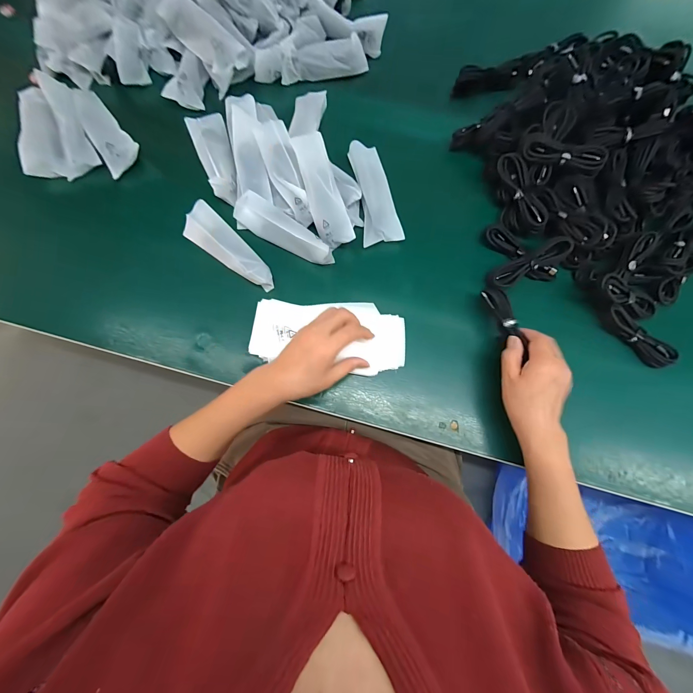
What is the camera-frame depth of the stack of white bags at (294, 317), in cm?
39.5
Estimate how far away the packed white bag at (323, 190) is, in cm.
41.1
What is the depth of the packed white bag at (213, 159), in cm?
43.3
